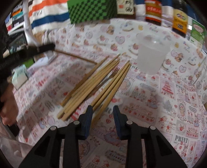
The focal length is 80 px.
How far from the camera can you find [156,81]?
0.603 ft

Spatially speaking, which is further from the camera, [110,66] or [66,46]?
[66,46]

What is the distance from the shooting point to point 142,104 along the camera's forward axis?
0.474 ft

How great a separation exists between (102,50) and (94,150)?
335mm

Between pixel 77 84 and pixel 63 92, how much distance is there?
4.2cm

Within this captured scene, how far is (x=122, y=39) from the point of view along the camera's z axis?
0.772 feet

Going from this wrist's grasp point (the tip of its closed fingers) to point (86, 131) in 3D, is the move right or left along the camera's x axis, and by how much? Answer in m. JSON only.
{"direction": "left", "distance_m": 0.018}

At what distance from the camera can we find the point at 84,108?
14.6 cm

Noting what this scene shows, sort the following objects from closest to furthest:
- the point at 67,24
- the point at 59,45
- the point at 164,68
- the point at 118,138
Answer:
the point at 118,138
the point at 164,68
the point at 67,24
the point at 59,45

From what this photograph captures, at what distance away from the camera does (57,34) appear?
0.342 m

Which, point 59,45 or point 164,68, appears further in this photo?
point 59,45

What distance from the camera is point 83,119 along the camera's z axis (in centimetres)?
8.4

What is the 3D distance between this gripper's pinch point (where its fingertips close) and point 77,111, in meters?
0.053

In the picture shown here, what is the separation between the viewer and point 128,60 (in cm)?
25.1

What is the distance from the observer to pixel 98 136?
0.360ft

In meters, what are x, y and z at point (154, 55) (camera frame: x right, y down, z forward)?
(0.121, -0.075, 0.146)

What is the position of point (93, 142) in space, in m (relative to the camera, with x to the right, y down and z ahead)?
(-0.016, 0.087, 0.103)

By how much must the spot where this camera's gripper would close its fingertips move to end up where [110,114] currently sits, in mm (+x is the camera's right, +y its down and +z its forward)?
(12, 12, 7)

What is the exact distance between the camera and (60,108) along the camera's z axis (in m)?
0.147

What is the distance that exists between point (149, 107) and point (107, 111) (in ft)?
0.284

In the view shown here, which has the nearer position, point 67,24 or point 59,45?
point 67,24

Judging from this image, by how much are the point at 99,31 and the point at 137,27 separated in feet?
0.465

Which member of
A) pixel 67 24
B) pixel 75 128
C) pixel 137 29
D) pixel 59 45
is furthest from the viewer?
pixel 59 45

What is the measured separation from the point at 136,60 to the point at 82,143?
284 mm

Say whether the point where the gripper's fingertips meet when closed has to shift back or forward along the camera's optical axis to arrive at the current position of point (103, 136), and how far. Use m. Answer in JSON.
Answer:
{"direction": "back", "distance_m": 0.020}

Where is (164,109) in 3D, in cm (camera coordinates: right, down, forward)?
(13.2, 4.7, 12.9)

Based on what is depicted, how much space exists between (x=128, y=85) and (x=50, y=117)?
0.189 metres
